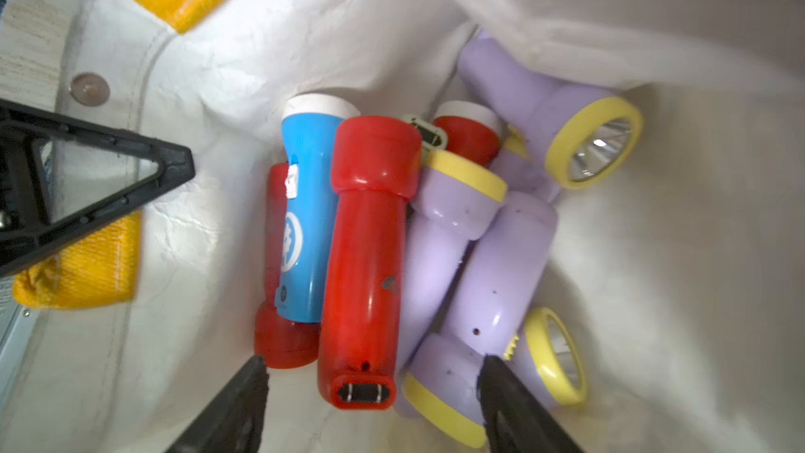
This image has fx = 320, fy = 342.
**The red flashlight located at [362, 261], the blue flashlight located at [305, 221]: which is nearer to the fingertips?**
The red flashlight

